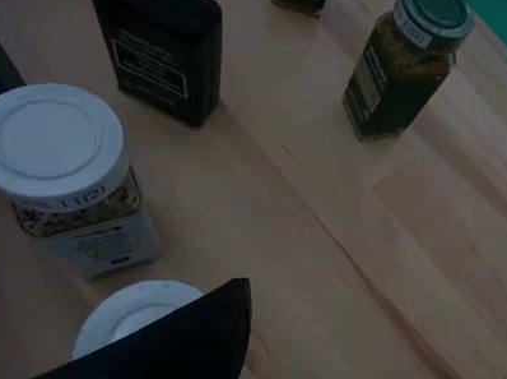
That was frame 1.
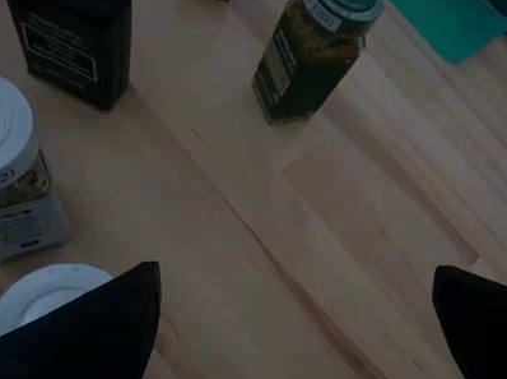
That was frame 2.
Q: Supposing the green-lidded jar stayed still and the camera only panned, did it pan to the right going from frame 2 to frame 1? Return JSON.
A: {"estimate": "no"}
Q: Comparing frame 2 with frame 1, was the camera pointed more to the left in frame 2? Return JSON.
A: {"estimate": "no"}
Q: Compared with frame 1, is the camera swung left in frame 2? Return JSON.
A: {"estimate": "no"}
